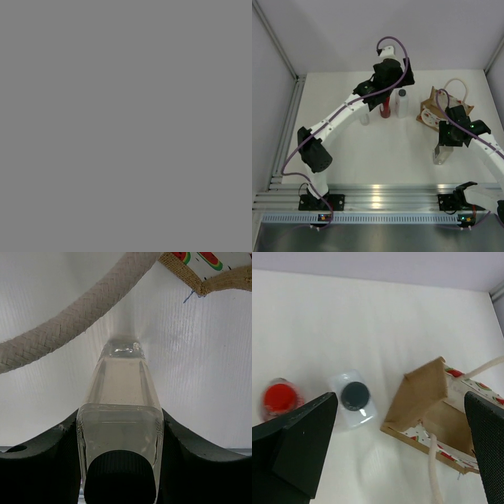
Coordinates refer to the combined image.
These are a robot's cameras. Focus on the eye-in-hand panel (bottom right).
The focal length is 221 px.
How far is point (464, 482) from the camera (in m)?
0.485
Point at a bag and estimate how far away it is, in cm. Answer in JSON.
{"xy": [431, 403], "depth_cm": 36.7}
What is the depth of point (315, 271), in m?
0.490
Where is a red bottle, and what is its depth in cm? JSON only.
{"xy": [281, 397], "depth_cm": 22.0}
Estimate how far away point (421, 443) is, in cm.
44.5
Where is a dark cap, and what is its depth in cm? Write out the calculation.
Pixel: (354, 397)
Edge pixels: (344, 407), (366, 385)
Span in the image = sqrt((366 - 344)^2 + (407 - 385)^2) = 31 px
Physical span ≈ 3.7 cm
Depth = focal length * physical span / span in the image = 221 * 3.7 / 31 = 26.4 cm
